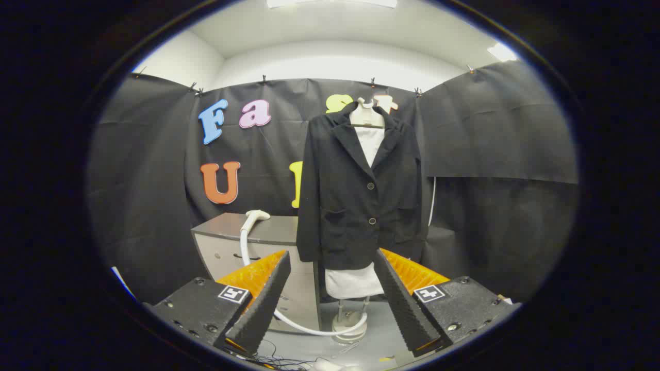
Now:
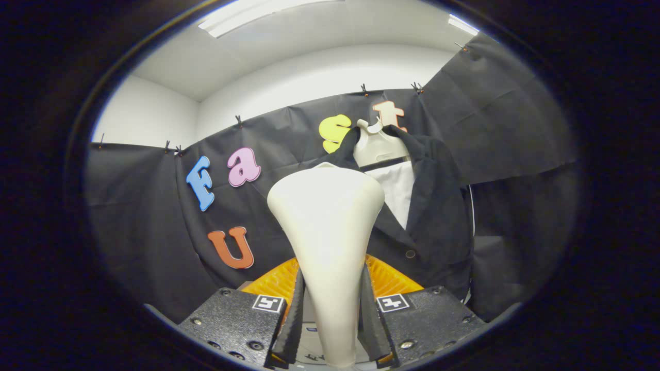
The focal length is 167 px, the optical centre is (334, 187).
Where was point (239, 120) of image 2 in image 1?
[264, 79]
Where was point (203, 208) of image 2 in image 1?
[206, 141]
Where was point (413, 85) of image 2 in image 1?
[416, 90]
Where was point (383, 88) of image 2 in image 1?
[389, 85]
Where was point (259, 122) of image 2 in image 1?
[280, 84]
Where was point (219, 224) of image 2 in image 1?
[216, 157]
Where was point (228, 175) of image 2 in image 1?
[240, 118]
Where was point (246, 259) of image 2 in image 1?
[230, 195]
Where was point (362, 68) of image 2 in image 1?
[379, 63]
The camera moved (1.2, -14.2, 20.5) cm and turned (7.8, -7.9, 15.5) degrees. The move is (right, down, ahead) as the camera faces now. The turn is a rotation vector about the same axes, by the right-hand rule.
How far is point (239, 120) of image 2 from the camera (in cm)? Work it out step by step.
Match in image 1: (264, 79)
Lens distortion: too large to triangulate
Depth: about 81.5 cm
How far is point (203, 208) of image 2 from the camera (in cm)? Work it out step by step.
Match in image 1: (206, 141)
Lens distortion: too large to triangulate
Depth: about 76.9 cm
